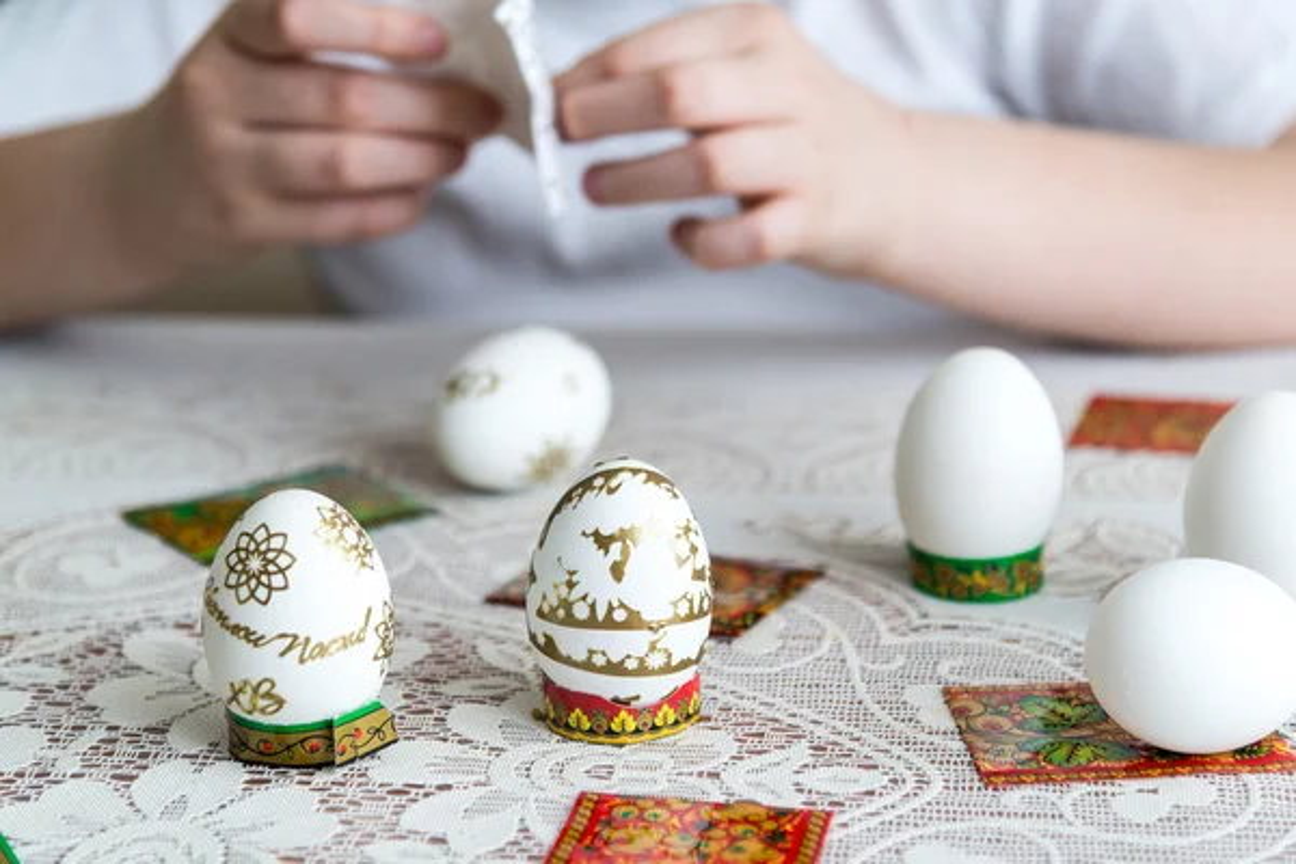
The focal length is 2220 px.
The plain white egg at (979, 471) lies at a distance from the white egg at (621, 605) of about twelve centimetres.
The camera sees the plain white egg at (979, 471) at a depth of fifty-eight centimetres.
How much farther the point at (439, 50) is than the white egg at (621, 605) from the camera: twenty-four centimetres.
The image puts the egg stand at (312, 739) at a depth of fifty-one centimetres.
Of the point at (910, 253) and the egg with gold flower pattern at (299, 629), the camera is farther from the point at (910, 253).
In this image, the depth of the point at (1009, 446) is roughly fifty-eight centimetres.
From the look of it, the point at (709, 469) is seventy-one centimetres from the camera.
